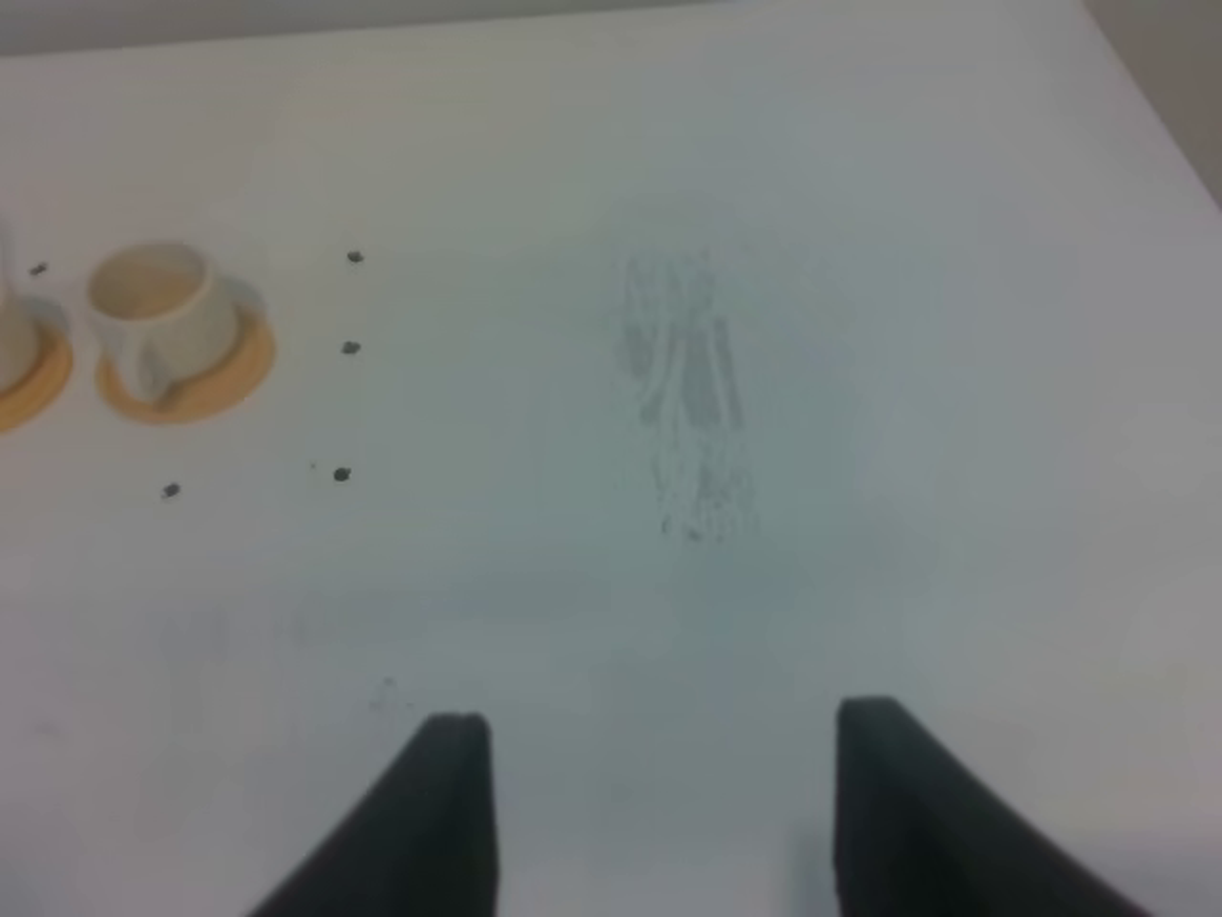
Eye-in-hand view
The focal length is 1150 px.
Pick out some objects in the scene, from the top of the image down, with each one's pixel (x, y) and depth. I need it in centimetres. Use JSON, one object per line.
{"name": "white mug", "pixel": [163, 316], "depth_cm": 45.4}
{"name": "round cork coaster", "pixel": [226, 384], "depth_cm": 48.5}
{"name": "round cork coaster", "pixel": [41, 386], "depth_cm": 48.9}

